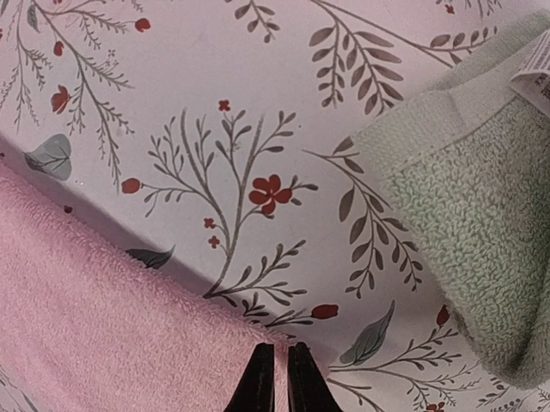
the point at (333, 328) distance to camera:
103 millimetres
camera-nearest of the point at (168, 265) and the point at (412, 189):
The point at (412, 189)
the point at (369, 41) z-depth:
85 millimetres
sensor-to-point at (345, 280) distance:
99 millimetres
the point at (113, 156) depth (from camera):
97 millimetres
